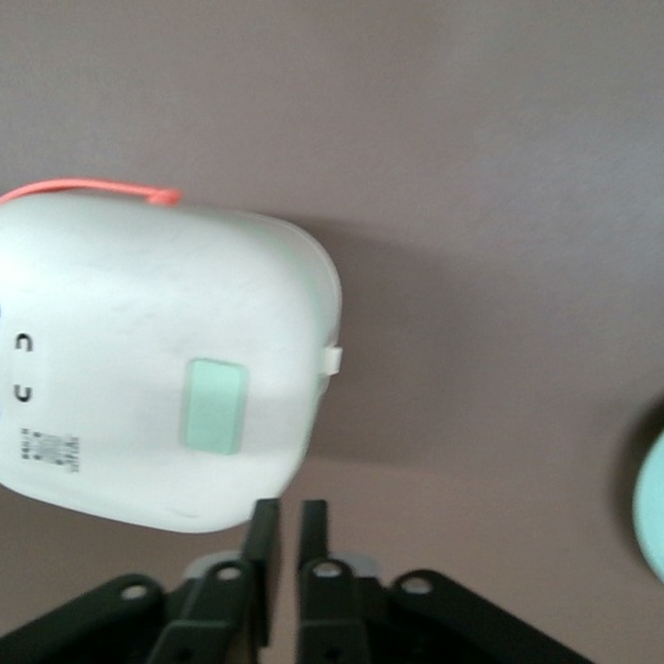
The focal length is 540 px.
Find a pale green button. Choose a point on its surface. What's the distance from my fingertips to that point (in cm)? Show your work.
Where the fingertips would meet: at (295, 516), depth ≈ 15.5 cm
Pale green button: at (216, 383), depth ≈ 23.7 cm
Ahead = object depth − fingertip depth = 23.7 − 15.5 = 8.2 cm
Right of the fingertips ≈ -4.0 cm
Down from the fingertips ≈ -3.1 cm
Total distance = √(ahead² + right² + down²) = √(8.2² + (-4.0)² + (-3.1)²) = 9.6 cm
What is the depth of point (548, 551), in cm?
42.8
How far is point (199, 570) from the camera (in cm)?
10.9
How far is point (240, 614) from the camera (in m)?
0.100
